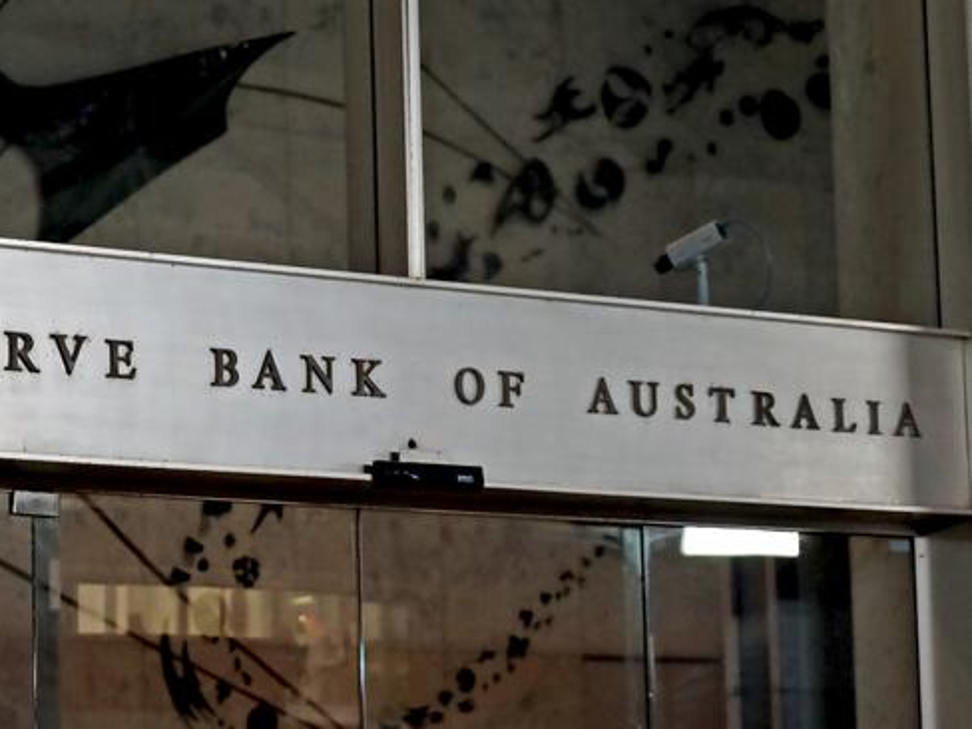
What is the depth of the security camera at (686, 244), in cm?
1544.5
